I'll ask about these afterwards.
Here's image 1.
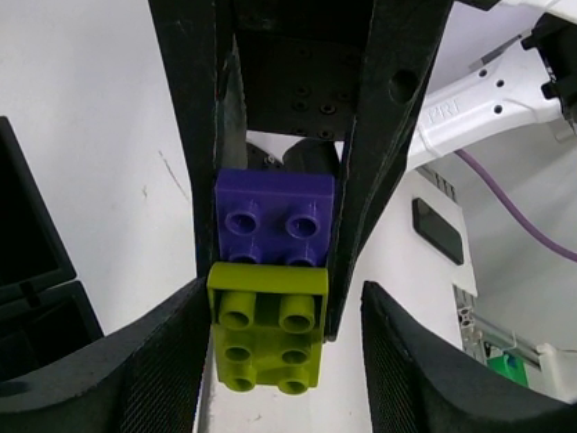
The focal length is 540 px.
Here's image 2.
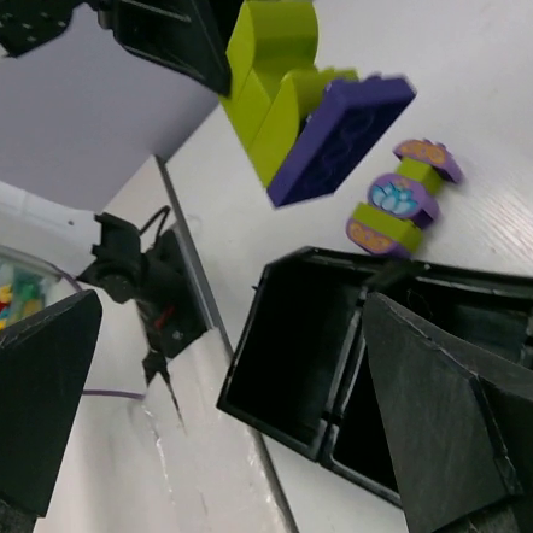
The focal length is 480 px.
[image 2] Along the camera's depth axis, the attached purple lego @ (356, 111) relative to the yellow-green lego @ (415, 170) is closer.
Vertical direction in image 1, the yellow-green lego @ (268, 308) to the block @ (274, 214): up.
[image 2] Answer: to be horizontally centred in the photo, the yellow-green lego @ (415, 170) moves left.
